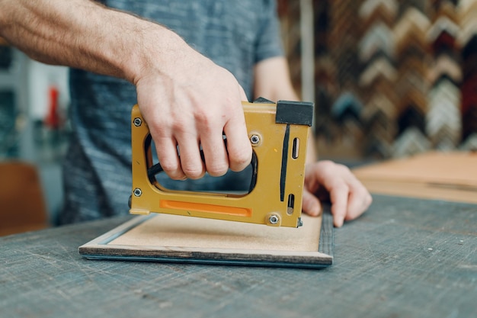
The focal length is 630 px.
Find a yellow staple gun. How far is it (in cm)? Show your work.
Pixel: (267, 170)
Edges: (132, 193), (305, 156)
Apparent size = √((305 - 132)² + (193 - 156)²) = 177 px
Physical size ≈ 16.4 cm
Distance = focal length × physical size / apparent size = 630 × 16.4 / 177 = 58.4 cm
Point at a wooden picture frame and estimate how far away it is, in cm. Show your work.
Pixel: (216, 242)
Edges: (81, 246), (332, 244)
Apparent size = √((332 - 81)² + (246 - 244)²) = 251 px
Physical size ≈ 23.2 cm
Distance = focal length × physical size / apparent size = 630 × 23.2 / 251 = 58.2 cm
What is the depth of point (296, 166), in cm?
58.6
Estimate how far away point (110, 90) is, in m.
0.85
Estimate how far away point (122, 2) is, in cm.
83.5
